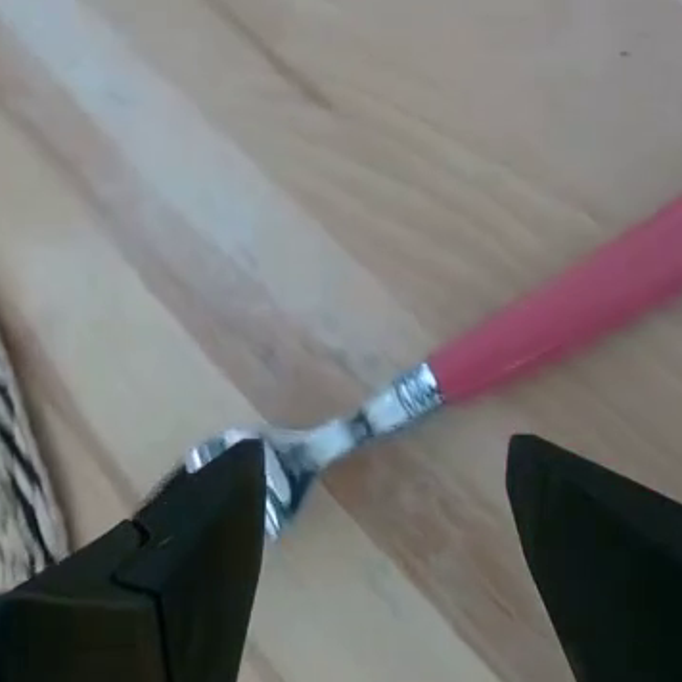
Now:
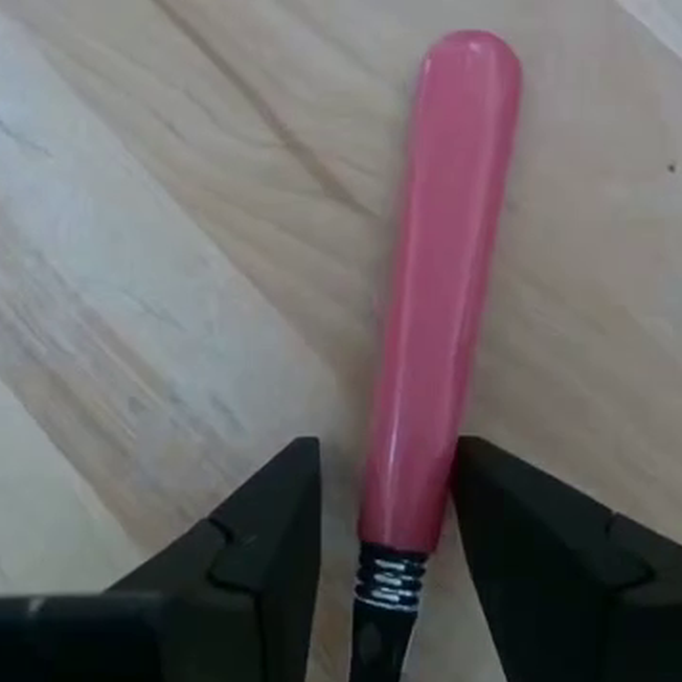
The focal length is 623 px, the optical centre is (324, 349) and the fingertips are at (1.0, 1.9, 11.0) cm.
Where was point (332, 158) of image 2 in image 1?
[309, 72]
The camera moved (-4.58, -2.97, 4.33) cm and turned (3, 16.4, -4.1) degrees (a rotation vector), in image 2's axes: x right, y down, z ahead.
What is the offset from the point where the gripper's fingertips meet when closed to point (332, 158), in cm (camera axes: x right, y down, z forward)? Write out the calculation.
In image 1: (309, 72)
Lens distortion: small
Corrected for the turn = (309, 72) rotated by (-3, -16.4, 4.1) degrees = (147, 92)
Parallax in x = 147 - 332 = -185 px
Pixels from centre = 147 - 324 = -177 px
Depth = (focal length × move right - pixels from centre × move ahead) / parallax = (623 × (-4.58) - (-177) × 4.33) / (-185) = (-2853.34 - (-766.41)) / (-185) = -2086.93 / (-185) = 11.3 cm
Right of the camera = (x - centre x) × depth / focal length = (332 - 324) × 11.3 / 623 = 0.1 cm
Down from the camera = (y - centre y) × depth / focal length = (158 - 349) × 11.3 / 623 = -3.5 cm
Offset = (right, down, depth) - fingertips = (0.1, -3.5, 11.3) - (1.0, 1.9, 11.0) = (-0.9, -5.4, 0.3) cm
Between the fingers? no
